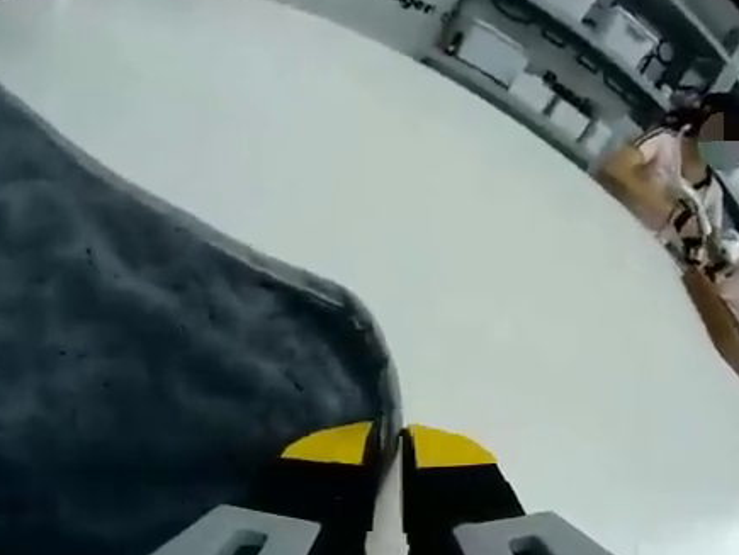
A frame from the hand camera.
Operator: Which one is less deep in the scene, the spot at (x=277, y=199) or the spot at (x=223, y=454)?
Robot: The spot at (x=223, y=454)
Operator: Which one is less deep in the scene, the spot at (x=303, y=211) or the spot at (x=588, y=104)?
Robot: The spot at (x=303, y=211)
Operator: Which one is less deep in the scene, the spot at (x=614, y=269) or the spot at (x=247, y=99)?
Robot: The spot at (x=247, y=99)
Operator: Range to the spot at (x=126, y=80) (centimetres)?
Robot: 20.4cm
